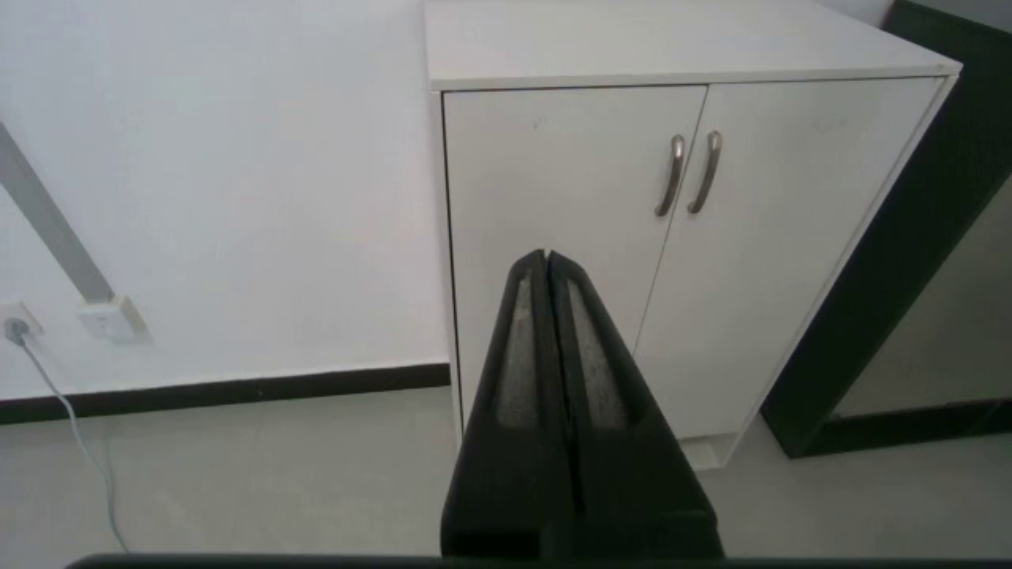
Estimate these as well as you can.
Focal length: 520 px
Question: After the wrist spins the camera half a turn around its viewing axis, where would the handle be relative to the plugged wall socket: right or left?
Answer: left

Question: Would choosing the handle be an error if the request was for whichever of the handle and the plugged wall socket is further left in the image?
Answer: yes

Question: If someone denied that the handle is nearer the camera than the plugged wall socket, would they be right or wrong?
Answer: wrong

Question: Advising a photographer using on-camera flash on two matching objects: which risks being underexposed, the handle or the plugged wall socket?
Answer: the plugged wall socket

